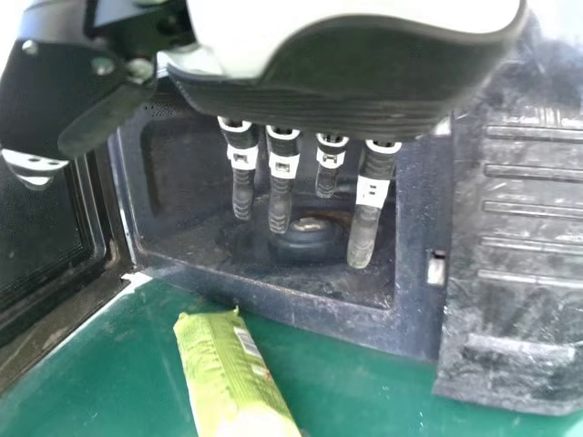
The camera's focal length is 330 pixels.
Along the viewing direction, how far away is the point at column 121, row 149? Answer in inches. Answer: Roughly 12.6 in
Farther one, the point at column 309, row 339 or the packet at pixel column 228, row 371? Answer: The point at column 309, row 339
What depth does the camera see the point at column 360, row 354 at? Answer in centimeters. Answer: Roughly 24.7 cm
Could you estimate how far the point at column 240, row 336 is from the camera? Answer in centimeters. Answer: Roughly 22.3 cm
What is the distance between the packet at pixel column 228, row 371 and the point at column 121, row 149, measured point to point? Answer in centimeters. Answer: Roughly 25.9 cm
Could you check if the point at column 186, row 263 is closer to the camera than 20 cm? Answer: Nope
